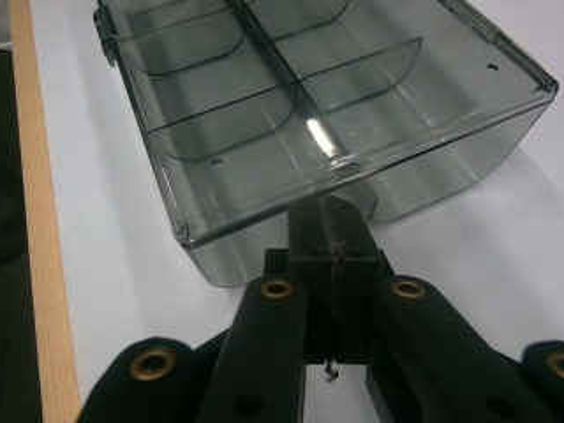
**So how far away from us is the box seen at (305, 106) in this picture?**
The box seen at (305, 106) sits about 6.9 in away.

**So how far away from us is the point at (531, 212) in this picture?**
The point at (531, 212) sits about 5.9 in away.

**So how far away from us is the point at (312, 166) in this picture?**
The point at (312, 166) sits about 6.3 in away.

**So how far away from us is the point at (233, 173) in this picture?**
The point at (233, 173) sits about 6.4 in away.

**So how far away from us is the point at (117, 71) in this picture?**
The point at (117, 71) sits about 7.8 in away.

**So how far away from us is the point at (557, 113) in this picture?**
The point at (557, 113) sits about 6.9 in away.

